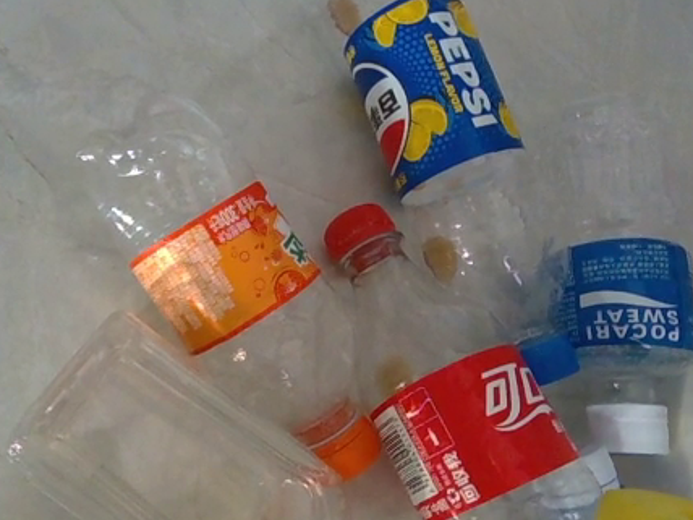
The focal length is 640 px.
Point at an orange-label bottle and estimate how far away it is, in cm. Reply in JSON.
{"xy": [229, 268], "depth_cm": 21.6}
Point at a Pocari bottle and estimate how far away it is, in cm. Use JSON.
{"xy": [624, 274], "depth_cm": 26.2}
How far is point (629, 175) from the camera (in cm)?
27.2
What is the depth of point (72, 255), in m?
0.253
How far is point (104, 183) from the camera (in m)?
0.217
